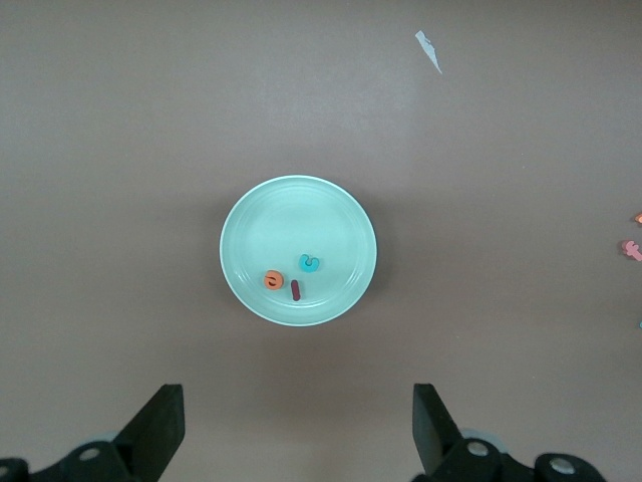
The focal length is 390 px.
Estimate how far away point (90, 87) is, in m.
0.464
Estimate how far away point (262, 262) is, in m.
0.511
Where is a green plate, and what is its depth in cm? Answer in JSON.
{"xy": [293, 216], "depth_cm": 49.8}
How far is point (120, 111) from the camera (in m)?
0.471
